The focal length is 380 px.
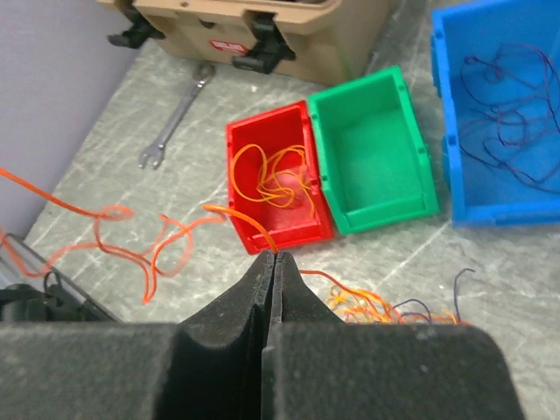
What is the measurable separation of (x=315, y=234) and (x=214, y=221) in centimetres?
18.2

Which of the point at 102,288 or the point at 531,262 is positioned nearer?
the point at 531,262

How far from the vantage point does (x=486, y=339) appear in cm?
3.2

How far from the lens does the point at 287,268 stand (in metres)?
0.118

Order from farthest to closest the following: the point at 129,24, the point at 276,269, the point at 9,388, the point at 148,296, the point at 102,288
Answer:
the point at 129,24 > the point at 102,288 > the point at 148,296 > the point at 276,269 > the point at 9,388

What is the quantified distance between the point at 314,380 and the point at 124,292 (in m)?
0.643

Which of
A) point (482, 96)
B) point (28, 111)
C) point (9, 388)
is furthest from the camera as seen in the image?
point (28, 111)

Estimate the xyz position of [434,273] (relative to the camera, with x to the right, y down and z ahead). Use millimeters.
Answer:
(182, 75, 442)

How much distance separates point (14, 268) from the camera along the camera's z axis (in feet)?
2.389

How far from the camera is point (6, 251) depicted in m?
0.753

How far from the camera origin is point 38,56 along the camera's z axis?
2.293 feet

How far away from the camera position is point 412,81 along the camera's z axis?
1.757 ft

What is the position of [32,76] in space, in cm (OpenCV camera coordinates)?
(-45.4, -24.5, 70.1)

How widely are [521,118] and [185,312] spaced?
519 millimetres

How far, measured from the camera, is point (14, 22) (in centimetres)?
65.2

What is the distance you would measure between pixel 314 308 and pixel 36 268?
77.4 cm

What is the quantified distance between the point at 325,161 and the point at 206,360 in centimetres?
42.5

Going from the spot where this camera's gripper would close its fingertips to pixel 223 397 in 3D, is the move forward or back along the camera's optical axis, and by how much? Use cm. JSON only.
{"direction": "back", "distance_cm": 9.6}

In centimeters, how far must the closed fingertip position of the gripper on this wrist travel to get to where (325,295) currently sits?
35.2

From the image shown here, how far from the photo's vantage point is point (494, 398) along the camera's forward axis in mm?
29

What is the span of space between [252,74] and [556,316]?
554mm

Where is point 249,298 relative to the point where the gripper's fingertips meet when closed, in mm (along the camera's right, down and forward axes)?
(-6, 3, -58)

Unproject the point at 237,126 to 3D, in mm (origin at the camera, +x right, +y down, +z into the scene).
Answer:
(-59, -116, 529)

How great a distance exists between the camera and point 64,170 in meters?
0.807

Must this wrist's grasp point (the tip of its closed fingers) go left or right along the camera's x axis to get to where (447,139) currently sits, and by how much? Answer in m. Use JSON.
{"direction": "right", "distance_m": 0.169}

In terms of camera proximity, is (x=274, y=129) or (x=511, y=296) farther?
(x=274, y=129)
